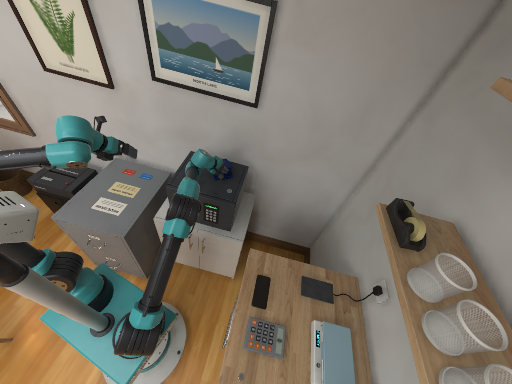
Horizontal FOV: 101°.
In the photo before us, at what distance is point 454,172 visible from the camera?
0.759m

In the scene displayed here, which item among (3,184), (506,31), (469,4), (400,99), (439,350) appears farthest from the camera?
(3,184)

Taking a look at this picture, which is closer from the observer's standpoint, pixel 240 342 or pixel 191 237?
pixel 240 342

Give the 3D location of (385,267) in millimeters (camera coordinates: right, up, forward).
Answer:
(601, -351, 980)

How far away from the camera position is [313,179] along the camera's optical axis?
4.921ft

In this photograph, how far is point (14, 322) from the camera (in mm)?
1481

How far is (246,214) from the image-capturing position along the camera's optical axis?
61.31 inches

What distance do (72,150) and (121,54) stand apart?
85.9 cm

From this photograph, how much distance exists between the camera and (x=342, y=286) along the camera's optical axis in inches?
44.10

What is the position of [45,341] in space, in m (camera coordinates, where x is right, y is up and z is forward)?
(-1.441, -1.024, 1.444)

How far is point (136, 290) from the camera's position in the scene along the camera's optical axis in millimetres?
1016

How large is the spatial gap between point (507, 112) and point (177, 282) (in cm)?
213.9

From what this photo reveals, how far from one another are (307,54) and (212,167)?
71.6 centimetres

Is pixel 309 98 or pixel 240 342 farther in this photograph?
pixel 309 98

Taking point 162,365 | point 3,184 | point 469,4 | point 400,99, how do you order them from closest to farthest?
point 469,4, point 400,99, point 162,365, point 3,184

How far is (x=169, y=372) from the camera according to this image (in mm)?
1415

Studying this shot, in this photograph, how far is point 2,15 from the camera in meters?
1.126

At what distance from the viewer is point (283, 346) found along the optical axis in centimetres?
88.5

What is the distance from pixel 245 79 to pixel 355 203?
1.047 meters

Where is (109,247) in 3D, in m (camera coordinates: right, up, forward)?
(-1.014, -0.384, 1.460)

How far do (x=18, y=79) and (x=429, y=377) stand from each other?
7.901 ft

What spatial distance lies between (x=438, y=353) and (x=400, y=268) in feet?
0.582
